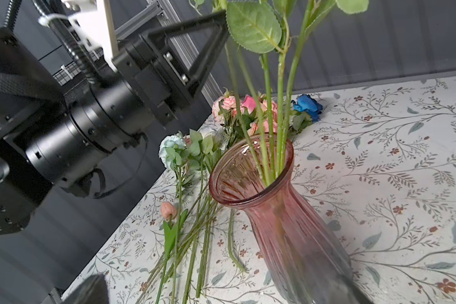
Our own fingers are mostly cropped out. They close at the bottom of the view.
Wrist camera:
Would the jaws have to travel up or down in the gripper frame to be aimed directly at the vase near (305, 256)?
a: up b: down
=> b
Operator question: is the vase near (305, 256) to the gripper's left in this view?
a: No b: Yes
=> a
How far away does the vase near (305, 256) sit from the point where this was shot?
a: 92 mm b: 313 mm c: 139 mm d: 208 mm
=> b
